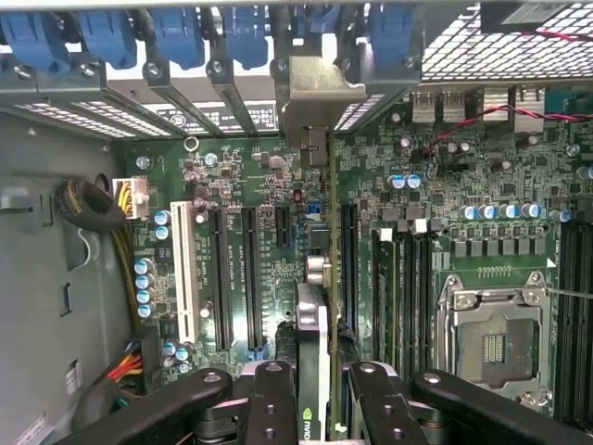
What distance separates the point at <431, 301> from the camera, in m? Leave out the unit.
0.235
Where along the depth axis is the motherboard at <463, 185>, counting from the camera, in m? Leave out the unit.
0.230
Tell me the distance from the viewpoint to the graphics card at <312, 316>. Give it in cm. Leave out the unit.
13.5
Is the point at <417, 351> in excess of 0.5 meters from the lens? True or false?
False
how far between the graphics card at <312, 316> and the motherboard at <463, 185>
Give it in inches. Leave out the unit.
5.9
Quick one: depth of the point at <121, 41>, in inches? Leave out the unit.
4.0
